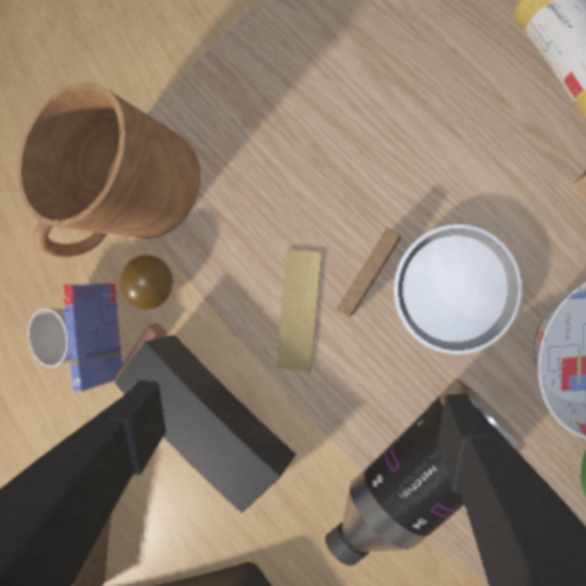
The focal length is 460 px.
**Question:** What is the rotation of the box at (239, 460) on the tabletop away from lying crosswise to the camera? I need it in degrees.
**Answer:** 42 deg

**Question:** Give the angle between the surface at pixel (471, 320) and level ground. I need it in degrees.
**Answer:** 0 deg

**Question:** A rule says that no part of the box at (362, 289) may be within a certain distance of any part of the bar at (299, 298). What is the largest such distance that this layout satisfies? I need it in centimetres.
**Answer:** 1.7 centimetres

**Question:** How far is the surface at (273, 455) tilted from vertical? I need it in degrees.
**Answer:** 1 deg

